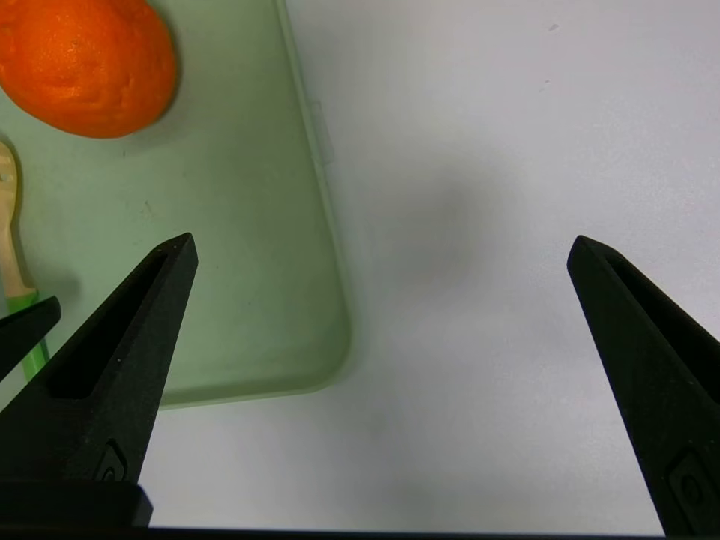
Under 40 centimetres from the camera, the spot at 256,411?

yes

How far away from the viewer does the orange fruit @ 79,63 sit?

Approximately 19.6 centimetres.

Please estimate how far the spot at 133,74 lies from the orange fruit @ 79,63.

Approximately 2.2 centimetres.

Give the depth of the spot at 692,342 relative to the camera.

About 8.6 centimetres.

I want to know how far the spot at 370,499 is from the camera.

About 26.2 centimetres.

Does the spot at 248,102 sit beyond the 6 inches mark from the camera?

yes

